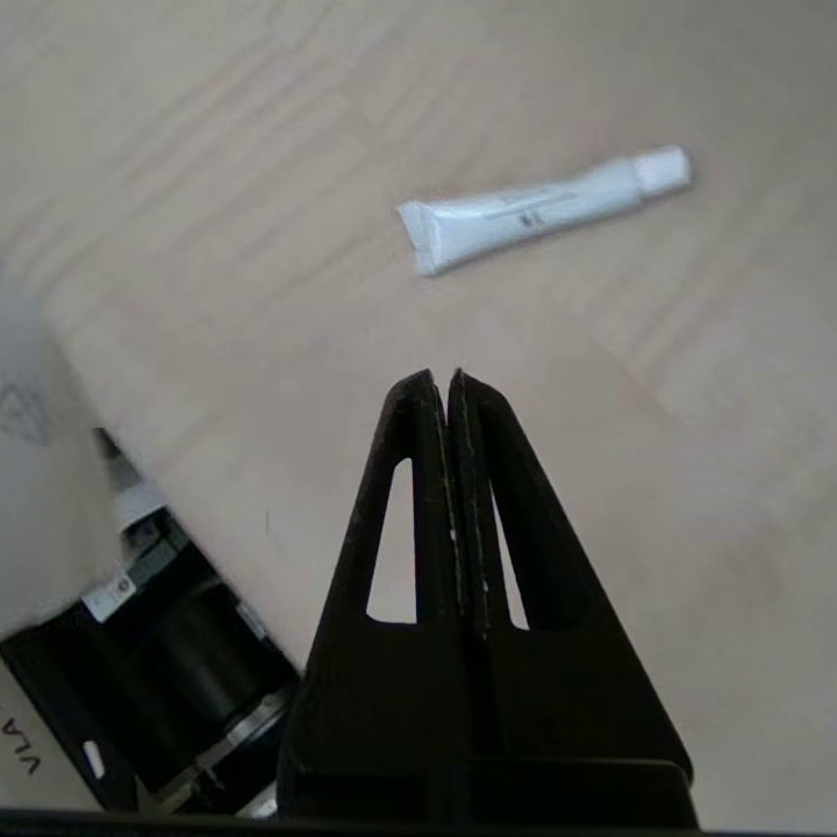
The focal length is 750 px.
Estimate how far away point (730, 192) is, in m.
0.190
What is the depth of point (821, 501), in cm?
17.6
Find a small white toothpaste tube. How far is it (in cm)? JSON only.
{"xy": [460, 228], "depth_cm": 20.1}
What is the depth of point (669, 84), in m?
0.198
